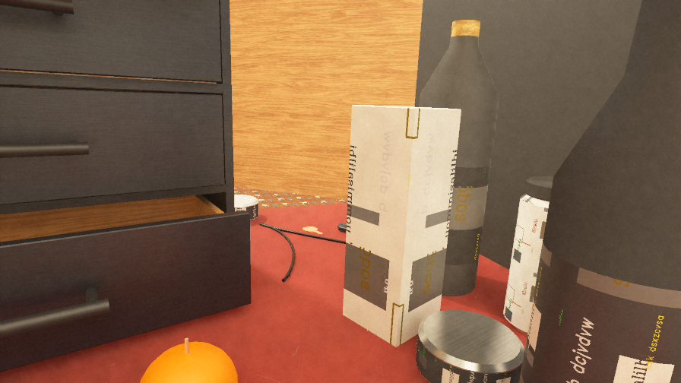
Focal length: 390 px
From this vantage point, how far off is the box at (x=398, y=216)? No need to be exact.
The z-distance from the camera to the box at (x=398, y=216) is 34 cm.
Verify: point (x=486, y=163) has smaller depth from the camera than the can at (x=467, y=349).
No
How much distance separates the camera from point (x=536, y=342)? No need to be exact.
Measured from the camera, point (x=536, y=342) is 21 cm away.
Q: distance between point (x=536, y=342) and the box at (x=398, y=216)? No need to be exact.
Going straight from point (x=536, y=342) to the box at (x=398, y=216) covers 15 cm.
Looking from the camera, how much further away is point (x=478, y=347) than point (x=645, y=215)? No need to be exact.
Subtracting the depth of point (x=645, y=215) from that of point (x=478, y=347) gives 15 cm.
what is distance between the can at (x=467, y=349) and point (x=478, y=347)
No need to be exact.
The actual distance between the can at (x=467, y=349) and point (x=478, y=347) is close to 1 cm.
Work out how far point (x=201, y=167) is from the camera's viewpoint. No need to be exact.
The distance between the lens and point (x=201, y=167) is 42 cm.
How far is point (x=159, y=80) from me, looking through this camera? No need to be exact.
The distance from the camera to point (x=159, y=80) comes out to 39 cm.
